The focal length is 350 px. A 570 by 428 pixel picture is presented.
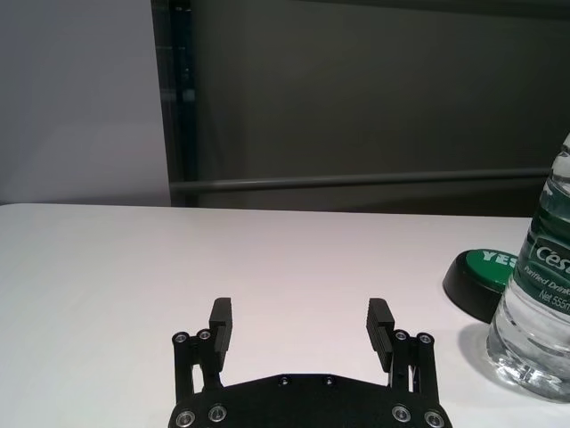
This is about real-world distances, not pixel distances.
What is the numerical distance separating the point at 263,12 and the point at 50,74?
0.917 feet

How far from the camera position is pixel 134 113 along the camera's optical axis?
427mm

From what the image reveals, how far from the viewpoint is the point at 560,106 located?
2.125ft

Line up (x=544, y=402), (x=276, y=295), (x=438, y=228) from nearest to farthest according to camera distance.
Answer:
1. (x=544, y=402)
2. (x=276, y=295)
3. (x=438, y=228)

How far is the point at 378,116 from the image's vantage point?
581mm

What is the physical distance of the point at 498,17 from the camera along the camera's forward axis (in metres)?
0.55

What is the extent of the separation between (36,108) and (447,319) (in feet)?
1.60

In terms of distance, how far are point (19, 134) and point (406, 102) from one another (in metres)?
0.56

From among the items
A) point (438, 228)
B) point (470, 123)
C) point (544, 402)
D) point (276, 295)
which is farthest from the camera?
point (470, 123)

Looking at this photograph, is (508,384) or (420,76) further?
(420,76)

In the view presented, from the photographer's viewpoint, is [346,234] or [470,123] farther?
[470,123]

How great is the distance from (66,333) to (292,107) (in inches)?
16.66

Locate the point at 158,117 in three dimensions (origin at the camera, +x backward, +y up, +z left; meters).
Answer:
(-0.436, 0.121, 0.155)

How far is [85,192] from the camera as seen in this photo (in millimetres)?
459

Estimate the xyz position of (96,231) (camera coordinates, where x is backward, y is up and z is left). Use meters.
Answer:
(-0.398, -0.020, 0.212)

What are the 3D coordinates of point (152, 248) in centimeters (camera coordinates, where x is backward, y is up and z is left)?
(-37.1, -3.7, 13.8)

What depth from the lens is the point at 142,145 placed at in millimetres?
447

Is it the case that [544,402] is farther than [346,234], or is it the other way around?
[346,234]

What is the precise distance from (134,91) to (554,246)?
1.415 feet

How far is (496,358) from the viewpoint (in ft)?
0.81

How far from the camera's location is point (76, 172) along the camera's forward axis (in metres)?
0.45

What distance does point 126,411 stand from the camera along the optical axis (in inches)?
8.01

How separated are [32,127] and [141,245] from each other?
0.674ft
